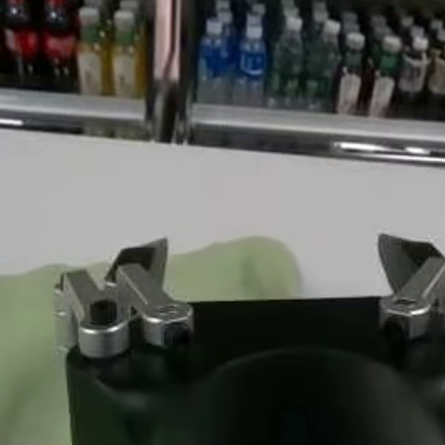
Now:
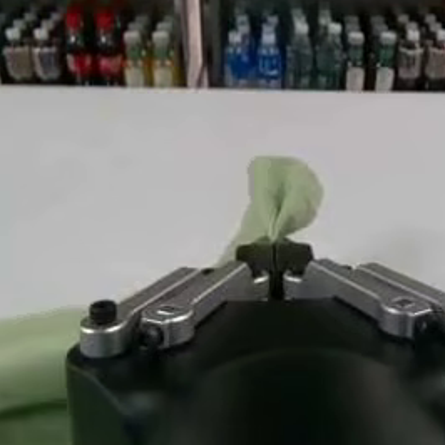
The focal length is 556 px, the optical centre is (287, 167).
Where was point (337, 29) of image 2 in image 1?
[334, 28]
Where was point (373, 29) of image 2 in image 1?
[375, 31]
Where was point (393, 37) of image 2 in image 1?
[398, 43]
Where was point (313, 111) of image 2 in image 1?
[375, 203]
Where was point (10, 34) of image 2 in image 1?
out of view
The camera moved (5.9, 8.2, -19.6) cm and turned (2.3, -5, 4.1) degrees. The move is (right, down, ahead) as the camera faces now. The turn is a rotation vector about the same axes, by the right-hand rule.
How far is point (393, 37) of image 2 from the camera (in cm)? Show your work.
In image 1: (398, 43)
Lens distortion: small
Corrected for the turn = (398, 43) rotated by (-2.3, 5, -4.1) degrees = (440, 54)
Shift in x = 440 - 393 = 47 px
Pixels from centre = 440 - 287 = 153 px
Depth = (focal length * move right - pixels from centre * move ahead) / shift = (556 * 5.9 - 153 * (-19.6)) / 47 = (3280.4 - (-2998.8)) / 47 = 6279.2 / 47 = 133.6 cm
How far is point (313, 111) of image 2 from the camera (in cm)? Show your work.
In image 1: (375, 203)
Lens distortion: small
Corrected for the turn = (375, 203) rotated by (-2.3, 5, -4.1) degrees = (429, 218)
Shift in x = 429 - 313 = 116 px
Pixels from centre = 429 - 287 = 142 px
Depth = (focal length * move right - pixels from centre * move ahead) / shift = (556 * 5.9 - 142 * (-19.6)) / 116 = (3280.4 - (-2783.2)) / 116 = 6063.6 / 116 = 52.3 cm
